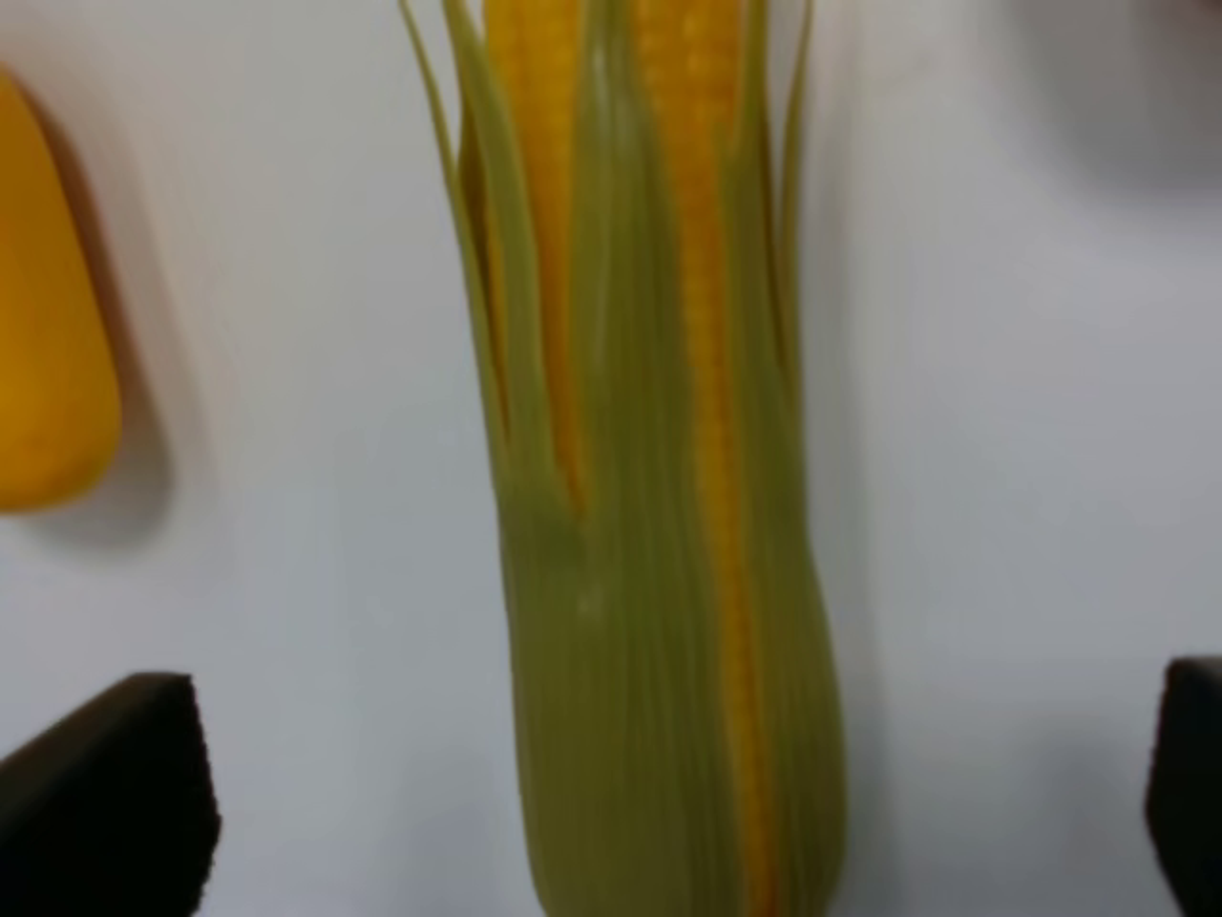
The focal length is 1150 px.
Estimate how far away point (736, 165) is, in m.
0.143
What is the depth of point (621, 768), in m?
0.146
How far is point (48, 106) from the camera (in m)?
0.230
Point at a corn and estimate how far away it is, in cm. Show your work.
Pixel: (631, 272)
Endpoints: (493, 478), (801, 432)
Apparent span = √((801 - 493)² + (478 - 432)²) = 311 px
Physical span ≈ 4.1 cm
Depth = focal length × physical span / apparent span = 1150 × 4.1 / 311 = 15.2 cm
